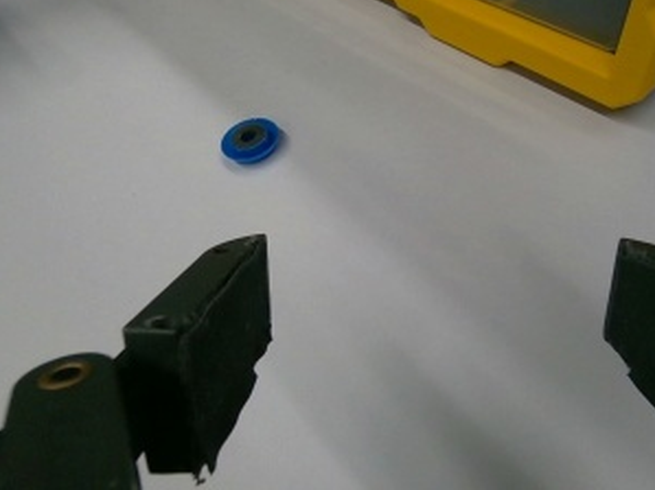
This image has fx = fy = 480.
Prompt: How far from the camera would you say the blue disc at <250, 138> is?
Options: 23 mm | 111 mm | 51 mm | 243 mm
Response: 243 mm

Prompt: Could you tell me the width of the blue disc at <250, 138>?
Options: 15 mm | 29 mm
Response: 29 mm

